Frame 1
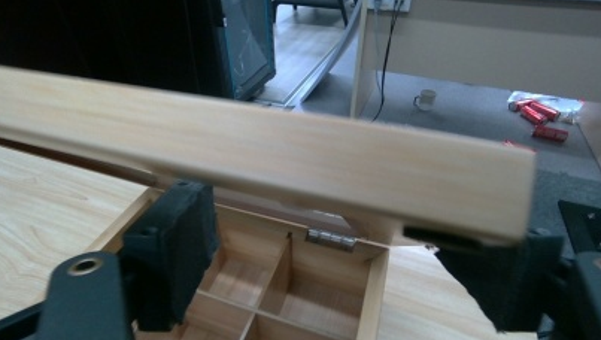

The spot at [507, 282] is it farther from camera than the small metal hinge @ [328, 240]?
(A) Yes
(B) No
(B)

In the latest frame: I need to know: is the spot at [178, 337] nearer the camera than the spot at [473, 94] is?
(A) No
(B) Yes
(B)

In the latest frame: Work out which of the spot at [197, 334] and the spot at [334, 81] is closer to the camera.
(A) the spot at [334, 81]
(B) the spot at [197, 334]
(B)

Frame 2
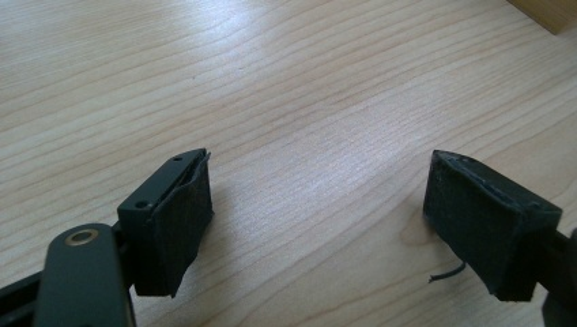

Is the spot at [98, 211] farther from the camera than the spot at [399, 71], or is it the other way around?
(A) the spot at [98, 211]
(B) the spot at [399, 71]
(B)

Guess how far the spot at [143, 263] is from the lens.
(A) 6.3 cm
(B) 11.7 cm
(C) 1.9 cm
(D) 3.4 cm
(A)

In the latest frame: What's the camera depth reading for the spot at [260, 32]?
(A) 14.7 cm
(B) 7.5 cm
(A)

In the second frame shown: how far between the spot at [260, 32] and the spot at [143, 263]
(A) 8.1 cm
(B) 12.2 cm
(B)

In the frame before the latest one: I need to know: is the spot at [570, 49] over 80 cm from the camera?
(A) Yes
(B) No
(A)

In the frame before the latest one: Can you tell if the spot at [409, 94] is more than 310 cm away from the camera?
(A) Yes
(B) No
(B)

